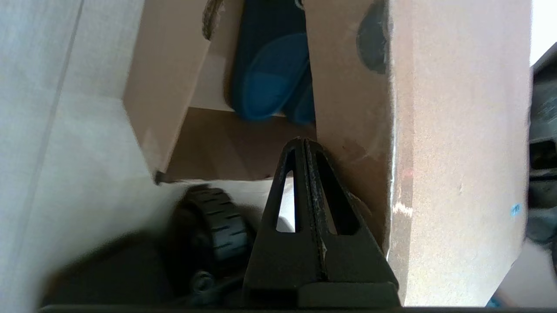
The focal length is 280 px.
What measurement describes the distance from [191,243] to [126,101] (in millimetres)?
256

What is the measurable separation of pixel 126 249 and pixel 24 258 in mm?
127

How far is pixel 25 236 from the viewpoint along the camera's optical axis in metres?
0.361

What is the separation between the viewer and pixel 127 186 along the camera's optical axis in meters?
0.405

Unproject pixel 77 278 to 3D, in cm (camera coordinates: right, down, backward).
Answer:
(-32.4, 19.4, -45.1)

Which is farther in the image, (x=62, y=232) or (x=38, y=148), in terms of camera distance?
(x=62, y=232)

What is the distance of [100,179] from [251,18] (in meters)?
0.280

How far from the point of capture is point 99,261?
0.458m

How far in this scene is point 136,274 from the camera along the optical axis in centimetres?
43.6

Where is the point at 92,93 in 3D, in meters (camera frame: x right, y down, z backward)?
(-0.193, -0.068, -0.291)

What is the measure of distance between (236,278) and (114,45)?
30.9 centimetres

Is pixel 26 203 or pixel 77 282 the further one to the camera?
pixel 77 282

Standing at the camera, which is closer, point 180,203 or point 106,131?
point 106,131

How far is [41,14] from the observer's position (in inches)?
8.93

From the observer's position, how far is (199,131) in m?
0.328

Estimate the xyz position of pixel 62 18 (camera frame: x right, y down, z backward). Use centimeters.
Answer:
(-18.2, -11.8, -23.6)

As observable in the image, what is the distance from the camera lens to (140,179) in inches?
16.12

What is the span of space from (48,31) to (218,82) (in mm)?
168

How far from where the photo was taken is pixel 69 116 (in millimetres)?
293

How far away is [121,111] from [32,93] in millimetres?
78

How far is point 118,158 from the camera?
1.188 feet
